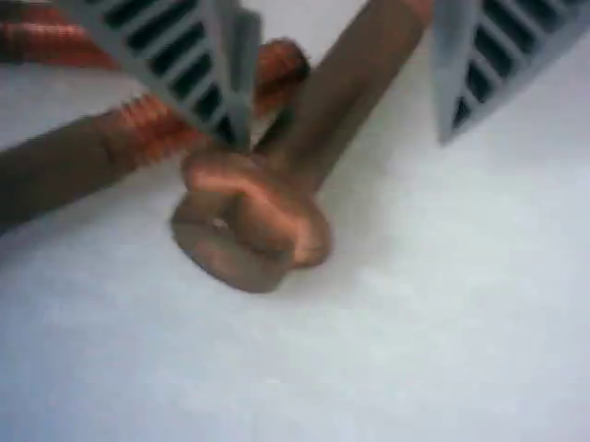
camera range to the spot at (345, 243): 14.5cm.
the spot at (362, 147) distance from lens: 13.2cm.
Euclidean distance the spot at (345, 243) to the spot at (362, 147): 3.4cm.
